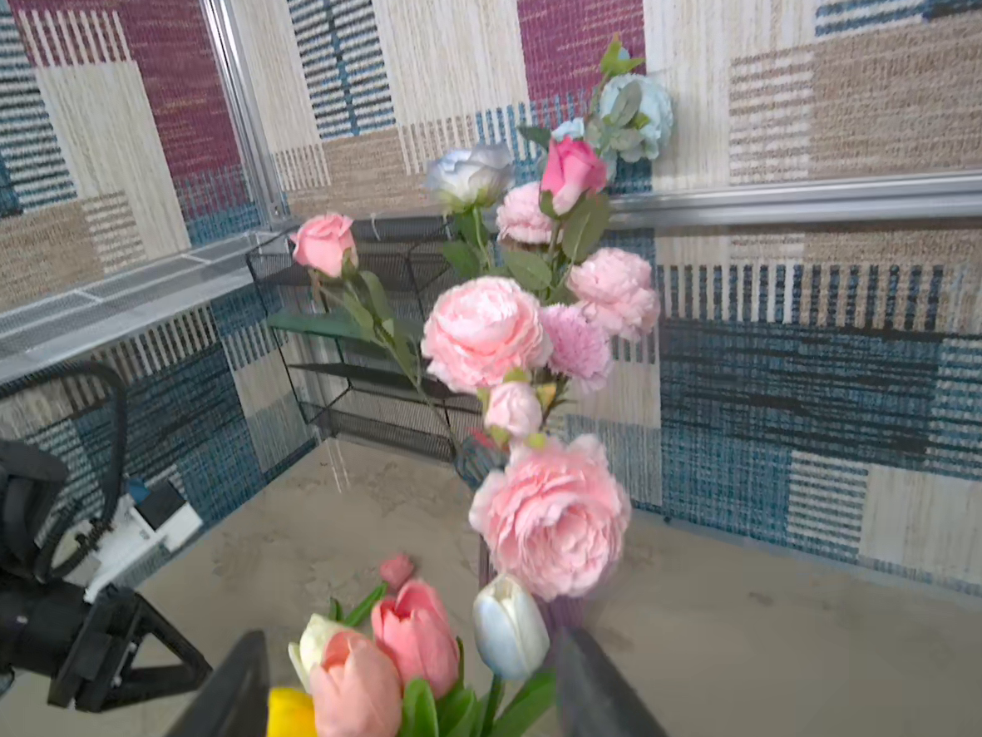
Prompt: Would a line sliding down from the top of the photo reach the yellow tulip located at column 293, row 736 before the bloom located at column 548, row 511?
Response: no

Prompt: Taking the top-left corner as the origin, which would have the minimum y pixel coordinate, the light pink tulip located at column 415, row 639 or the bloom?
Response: the bloom

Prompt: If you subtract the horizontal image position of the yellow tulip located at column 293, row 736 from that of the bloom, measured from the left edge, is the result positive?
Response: yes

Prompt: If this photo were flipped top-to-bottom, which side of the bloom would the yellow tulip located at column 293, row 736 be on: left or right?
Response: left

